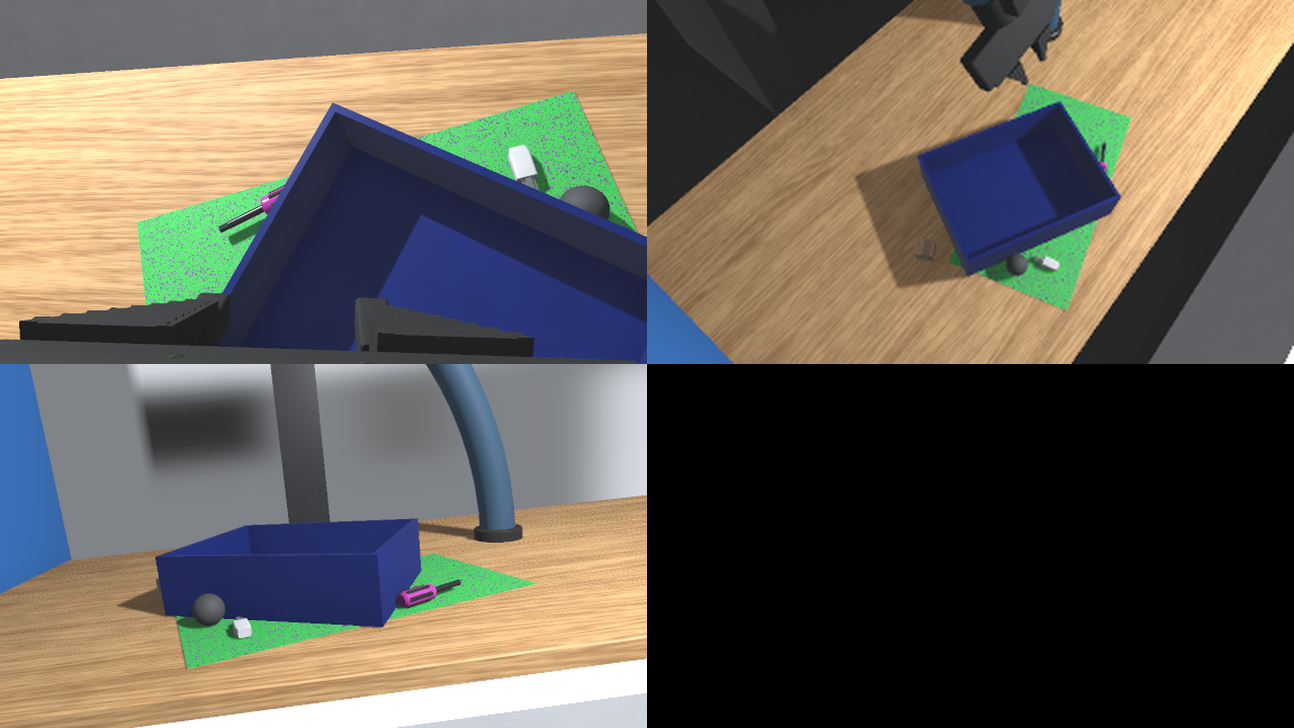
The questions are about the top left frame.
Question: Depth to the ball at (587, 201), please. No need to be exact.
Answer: About 43 cm from the camera.

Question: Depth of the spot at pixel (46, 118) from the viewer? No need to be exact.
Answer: Maybe 64 cm.

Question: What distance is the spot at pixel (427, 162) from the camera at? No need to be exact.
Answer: Estimated at 45 cm.

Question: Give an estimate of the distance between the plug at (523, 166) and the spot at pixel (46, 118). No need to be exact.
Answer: I get 53 cm.

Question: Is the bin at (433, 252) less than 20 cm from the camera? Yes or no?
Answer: no

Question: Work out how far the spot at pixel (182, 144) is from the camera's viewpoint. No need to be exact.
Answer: Roughly 58 cm from the viewpoint.

